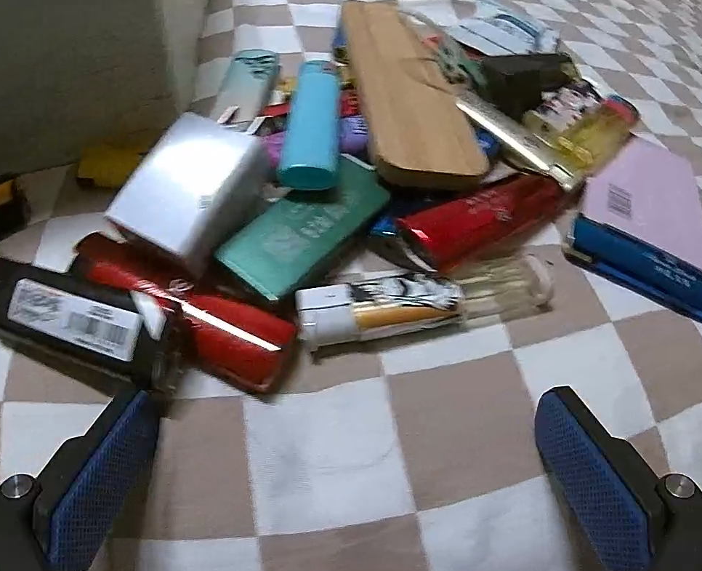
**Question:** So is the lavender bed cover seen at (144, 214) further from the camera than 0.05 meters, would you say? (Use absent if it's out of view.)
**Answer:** absent

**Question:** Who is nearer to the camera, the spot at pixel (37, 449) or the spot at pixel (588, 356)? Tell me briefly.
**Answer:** The spot at pixel (37, 449) is the nearer one.

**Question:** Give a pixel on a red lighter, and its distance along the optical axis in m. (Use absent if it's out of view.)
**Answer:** (208, 310), 0.12 meters

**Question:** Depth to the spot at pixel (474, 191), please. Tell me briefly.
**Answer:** That's 0.15 meters.

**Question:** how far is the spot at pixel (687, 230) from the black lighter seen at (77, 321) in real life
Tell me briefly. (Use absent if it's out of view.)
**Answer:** Best guess: 0.23 meters.

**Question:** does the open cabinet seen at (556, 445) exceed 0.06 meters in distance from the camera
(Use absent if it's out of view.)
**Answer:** absent

